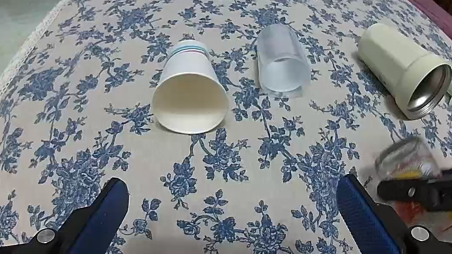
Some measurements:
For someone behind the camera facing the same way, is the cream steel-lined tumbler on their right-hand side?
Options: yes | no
yes
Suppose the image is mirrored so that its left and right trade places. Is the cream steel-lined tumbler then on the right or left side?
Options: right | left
left
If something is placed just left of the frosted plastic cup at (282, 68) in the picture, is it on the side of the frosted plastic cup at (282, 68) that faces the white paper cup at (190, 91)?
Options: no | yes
yes
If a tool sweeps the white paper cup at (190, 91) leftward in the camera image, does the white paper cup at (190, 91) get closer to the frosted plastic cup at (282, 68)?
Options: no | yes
no
